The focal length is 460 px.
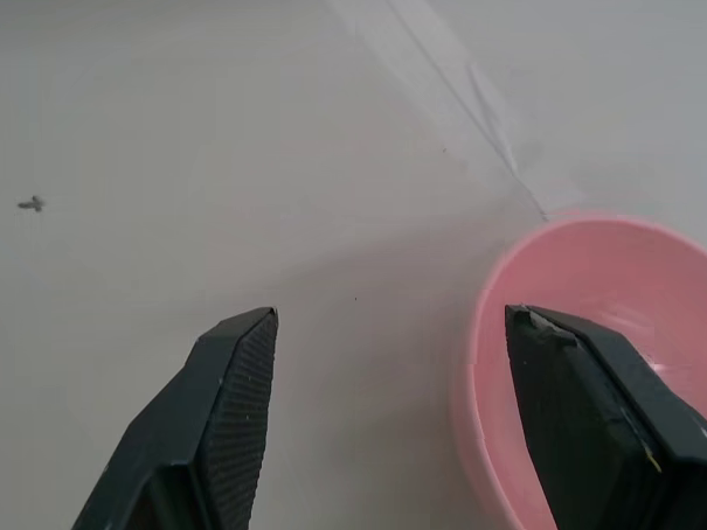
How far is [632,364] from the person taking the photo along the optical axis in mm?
68

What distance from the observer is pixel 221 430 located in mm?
64

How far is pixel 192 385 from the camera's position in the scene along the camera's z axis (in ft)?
0.22

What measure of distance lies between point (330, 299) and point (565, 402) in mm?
135

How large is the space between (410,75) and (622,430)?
0.25 meters

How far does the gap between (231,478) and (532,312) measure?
0.209 feet

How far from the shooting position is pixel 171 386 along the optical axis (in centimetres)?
6.7

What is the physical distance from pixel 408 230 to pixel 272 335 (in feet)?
0.46

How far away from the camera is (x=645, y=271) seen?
0.663 ft

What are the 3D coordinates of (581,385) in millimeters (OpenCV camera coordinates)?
(34, 18, 69)

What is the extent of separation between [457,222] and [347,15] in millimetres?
147

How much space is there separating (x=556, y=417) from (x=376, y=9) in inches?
11.07

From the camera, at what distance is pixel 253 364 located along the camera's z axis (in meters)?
0.08

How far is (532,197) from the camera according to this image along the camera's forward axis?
0.26 meters

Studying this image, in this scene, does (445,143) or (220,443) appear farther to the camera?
(445,143)

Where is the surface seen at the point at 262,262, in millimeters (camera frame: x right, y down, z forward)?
(-40, -1, 200)

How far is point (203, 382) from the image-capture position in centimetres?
6.8

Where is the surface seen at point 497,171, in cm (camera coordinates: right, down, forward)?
(8.0, -5.2, 25.8)

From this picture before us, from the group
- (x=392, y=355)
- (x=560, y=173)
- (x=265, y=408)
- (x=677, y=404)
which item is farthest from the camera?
(x=560, y=173)

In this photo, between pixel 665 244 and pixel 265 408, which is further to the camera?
pixel 665 244

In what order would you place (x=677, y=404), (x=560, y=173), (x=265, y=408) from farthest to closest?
(x=560, y=173)
(x=265, y=408)
(x=677, y=404)

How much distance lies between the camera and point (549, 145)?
275 mm
